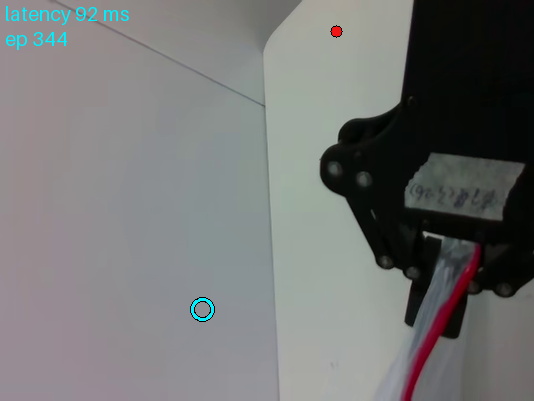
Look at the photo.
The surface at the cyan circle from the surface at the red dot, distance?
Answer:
0.142 m
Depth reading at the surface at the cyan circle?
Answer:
0.225 m
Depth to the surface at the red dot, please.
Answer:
0.239 m
